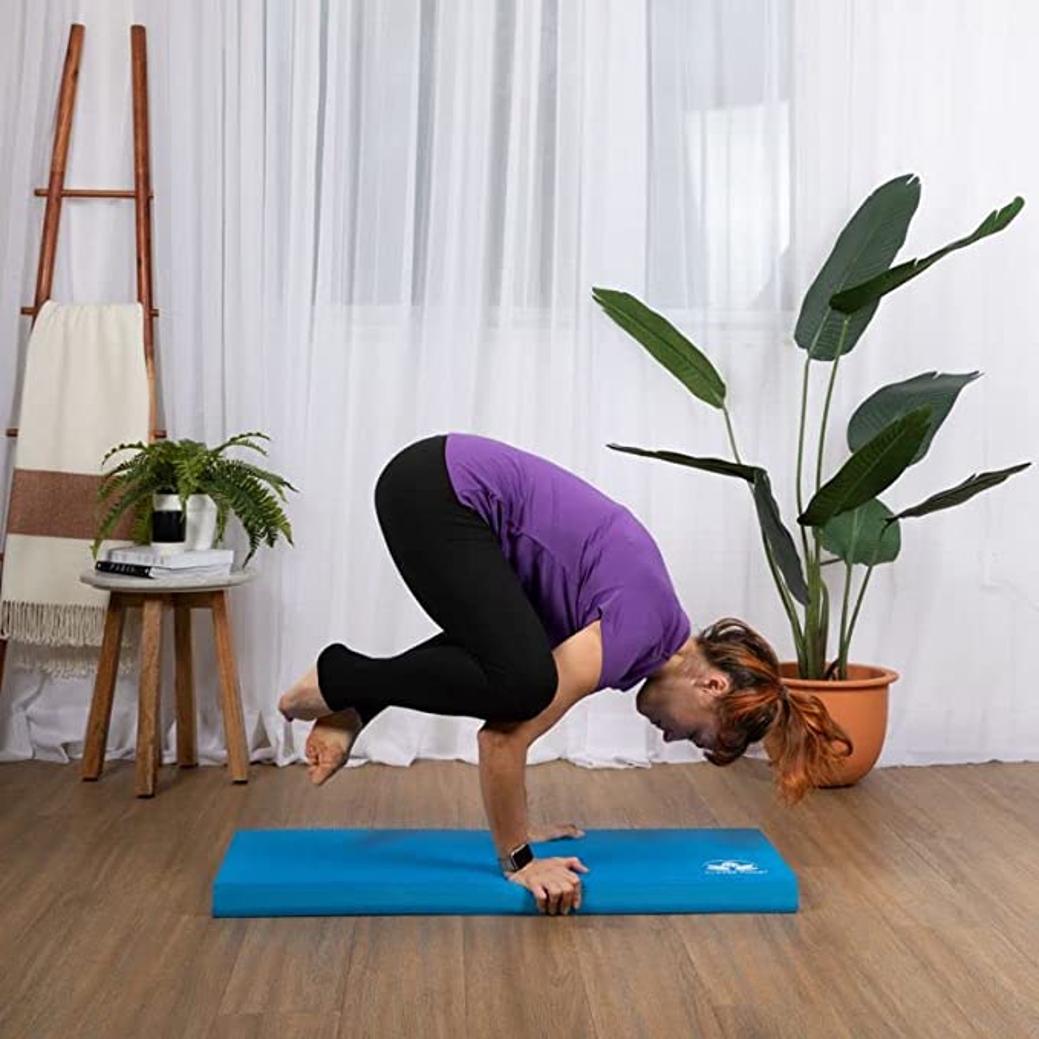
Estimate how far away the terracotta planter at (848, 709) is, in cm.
359.0
